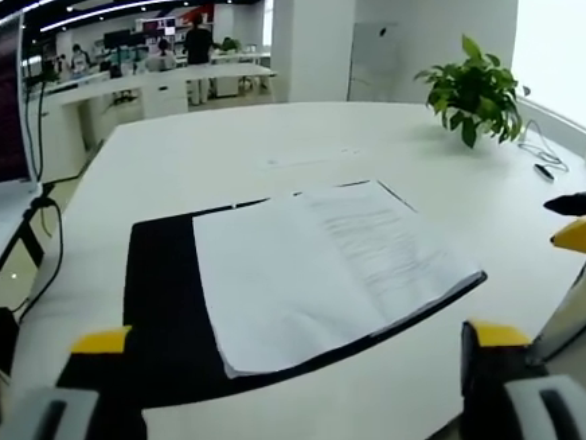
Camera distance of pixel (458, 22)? Estimated at 1.87 m.
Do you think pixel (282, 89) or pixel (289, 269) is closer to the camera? Pixel (289, 269) is nearer.
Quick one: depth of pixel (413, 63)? That's 2.55 m.
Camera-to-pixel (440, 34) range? About 2.11 m from the camera.
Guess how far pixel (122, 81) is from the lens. About 2.21 m.
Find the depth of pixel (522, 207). 0.52 m from the camera.
